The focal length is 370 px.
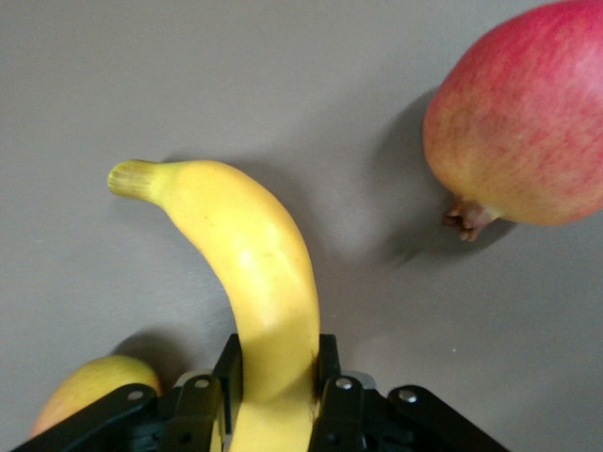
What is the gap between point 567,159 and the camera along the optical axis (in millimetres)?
105

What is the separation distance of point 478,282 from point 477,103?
0.312 ft

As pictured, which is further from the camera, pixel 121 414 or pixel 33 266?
pixel 33 266

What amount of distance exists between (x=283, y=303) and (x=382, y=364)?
3.07 inches

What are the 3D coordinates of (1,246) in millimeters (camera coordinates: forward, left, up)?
(202, 169, -9)

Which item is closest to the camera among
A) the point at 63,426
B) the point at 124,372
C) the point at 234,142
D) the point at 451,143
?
the point at 63,426

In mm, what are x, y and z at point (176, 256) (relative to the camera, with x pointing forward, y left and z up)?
(192, 67, -14)

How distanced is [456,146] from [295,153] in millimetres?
82

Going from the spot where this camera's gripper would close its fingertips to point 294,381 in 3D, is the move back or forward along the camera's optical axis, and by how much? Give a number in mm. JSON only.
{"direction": "back", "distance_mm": 26}

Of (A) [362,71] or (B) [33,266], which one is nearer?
(A) [362,71]

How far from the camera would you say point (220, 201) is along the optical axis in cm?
14.1

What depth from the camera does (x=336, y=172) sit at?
181 mm

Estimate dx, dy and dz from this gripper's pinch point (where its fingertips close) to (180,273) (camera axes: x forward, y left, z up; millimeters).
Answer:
(28, 55, 39)

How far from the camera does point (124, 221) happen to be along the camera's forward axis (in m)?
0.194

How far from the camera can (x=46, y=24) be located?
7.63 inches

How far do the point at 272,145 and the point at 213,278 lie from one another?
0.075 metres

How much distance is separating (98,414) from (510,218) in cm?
14.6

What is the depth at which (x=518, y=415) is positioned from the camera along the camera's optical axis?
0.178 meters

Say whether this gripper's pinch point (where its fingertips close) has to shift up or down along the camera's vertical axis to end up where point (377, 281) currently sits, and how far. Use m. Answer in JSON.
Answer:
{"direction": "up", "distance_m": 0.037}

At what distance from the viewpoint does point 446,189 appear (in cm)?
17.5

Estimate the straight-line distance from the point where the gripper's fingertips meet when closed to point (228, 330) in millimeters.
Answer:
41

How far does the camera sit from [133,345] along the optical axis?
197 mm

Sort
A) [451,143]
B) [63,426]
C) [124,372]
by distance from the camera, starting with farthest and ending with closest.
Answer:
[124,372], [451,143], [63,426]

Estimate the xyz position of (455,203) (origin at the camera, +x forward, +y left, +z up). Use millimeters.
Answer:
(138, -57, 10)

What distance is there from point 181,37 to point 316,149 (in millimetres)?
91

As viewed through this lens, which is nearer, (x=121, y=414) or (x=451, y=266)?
(x=121, y=414)

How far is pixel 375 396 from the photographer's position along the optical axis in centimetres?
11.9
